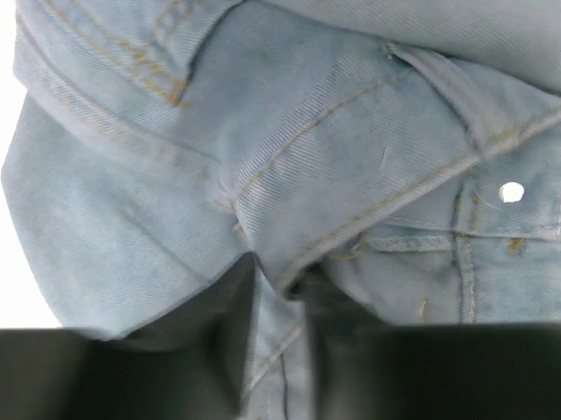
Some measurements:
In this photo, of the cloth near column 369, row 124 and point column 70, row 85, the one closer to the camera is the cloth near column 369, row 124.
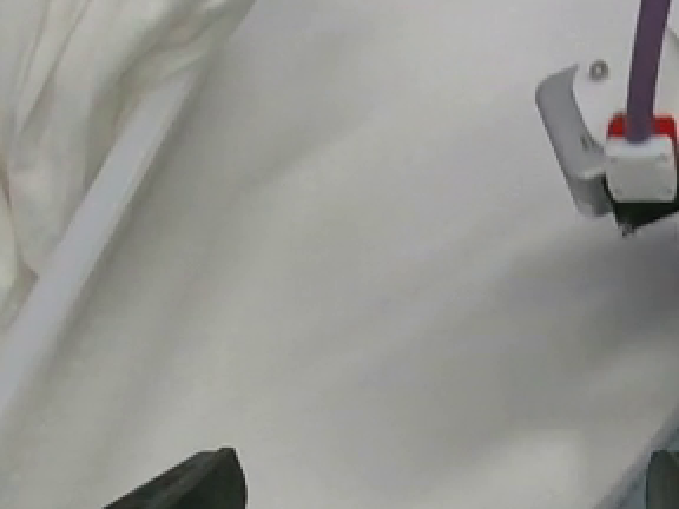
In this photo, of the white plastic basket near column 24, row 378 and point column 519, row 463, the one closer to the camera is the white plastic basket near column 24, row 378.
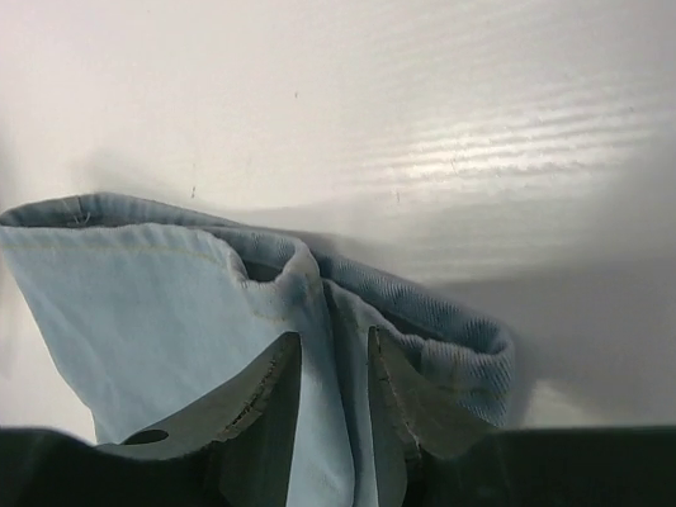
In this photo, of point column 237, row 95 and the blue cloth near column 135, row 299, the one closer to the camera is point column 237, row 95.
